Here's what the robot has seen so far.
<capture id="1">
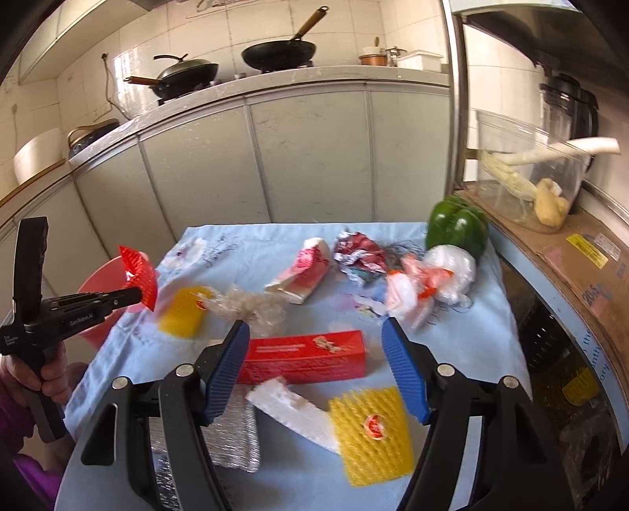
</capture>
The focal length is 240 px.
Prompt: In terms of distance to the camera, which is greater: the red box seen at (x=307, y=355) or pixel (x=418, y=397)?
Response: The red box seen at (x=307, y=355)

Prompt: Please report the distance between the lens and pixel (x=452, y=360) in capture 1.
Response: 188 mm

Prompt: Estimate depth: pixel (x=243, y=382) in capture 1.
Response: 196 mm

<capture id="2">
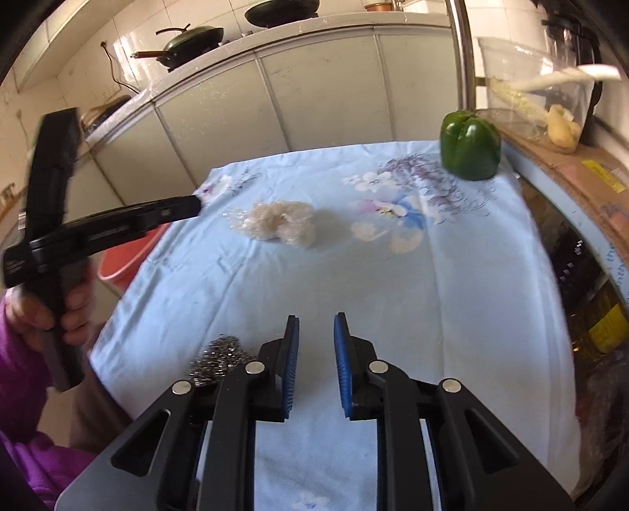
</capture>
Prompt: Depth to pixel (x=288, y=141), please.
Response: 786 mm

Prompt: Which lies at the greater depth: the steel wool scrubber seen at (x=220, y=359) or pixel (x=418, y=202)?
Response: Pixel (x=418, y=202)

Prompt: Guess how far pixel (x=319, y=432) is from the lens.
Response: 130 mm

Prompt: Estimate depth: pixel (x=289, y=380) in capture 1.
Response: 192 mm

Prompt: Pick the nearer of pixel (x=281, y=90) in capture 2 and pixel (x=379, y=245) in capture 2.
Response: Pixel (x=379, y=245) in capture 2

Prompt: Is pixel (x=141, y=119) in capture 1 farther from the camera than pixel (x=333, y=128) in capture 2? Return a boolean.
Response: False

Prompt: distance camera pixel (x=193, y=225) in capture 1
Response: 820 mm

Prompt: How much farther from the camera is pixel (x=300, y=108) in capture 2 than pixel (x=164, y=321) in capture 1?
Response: 438 mm

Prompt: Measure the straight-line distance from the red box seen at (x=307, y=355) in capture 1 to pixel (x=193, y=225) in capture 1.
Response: 810 mm

